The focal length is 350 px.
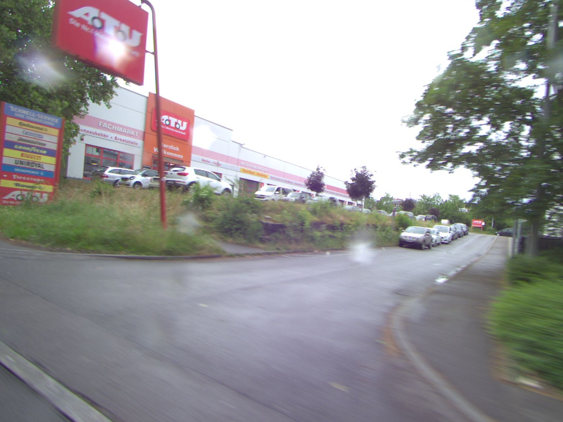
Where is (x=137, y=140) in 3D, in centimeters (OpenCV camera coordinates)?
(-1217, -570, 3013)

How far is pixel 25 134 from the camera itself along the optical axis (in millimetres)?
13020

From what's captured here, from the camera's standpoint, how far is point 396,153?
13085 millimetres

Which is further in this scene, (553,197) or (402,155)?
(402,155)

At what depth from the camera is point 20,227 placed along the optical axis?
8934 mm

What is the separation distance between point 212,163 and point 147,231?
29.0 meters

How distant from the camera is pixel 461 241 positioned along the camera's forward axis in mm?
38027

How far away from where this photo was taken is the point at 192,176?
19.3 meters

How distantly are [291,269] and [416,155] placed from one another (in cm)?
674

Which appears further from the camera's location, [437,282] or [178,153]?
[178,153]

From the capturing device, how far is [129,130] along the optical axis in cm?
2957

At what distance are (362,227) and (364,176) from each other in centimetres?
976

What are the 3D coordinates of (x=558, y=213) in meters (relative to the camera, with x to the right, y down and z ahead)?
(12.25, 0.11, 14.79)

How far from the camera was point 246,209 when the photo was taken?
48.2ft

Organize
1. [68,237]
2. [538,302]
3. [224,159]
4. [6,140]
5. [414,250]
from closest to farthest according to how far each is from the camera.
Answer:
[538,302], [68,237], [6,140], [414,250], [224,159]

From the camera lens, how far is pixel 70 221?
32.1 feet

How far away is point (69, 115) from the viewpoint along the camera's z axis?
2091cm

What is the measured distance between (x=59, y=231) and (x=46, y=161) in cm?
633

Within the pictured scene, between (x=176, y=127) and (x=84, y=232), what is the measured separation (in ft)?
85.7

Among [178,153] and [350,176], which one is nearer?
[350,176]

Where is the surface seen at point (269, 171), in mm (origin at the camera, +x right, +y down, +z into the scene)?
(-1500, -4973, 46048)

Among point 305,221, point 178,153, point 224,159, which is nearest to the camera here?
point 305,221

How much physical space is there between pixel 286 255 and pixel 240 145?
1181 inches
